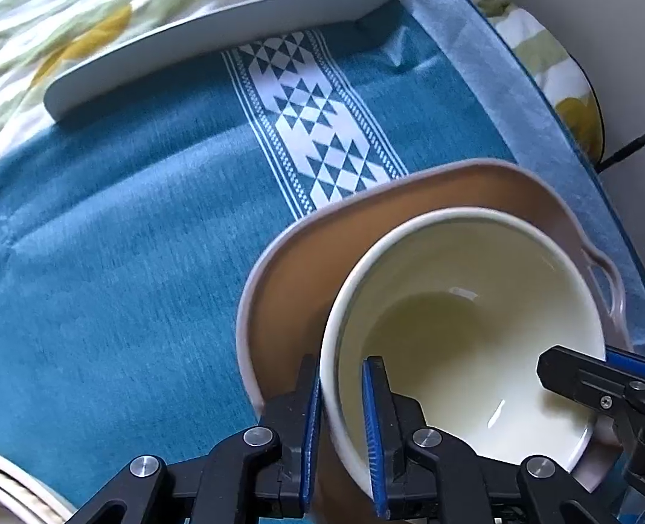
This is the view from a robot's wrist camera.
### What depth would a depth sensor at the camera report for the spot at pixel (458,483)? (in cm) Answer in a sentence.
I'd estimate 6.1 cm.

### Can you see a teal tablecloth?
Yes

### what is distance of the spot at pixel (170,355) to the camera
(in cm) Answer in a sentence.
I'd say 16.8 cm.

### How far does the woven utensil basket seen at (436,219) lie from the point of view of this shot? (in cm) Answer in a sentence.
This image doesn't seem to have a woven utensil basket in it.

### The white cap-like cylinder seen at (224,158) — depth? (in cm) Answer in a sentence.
No white cap-like cylinder in view, so I can't say.

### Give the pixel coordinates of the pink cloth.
There isn't a pink cloth in this view.

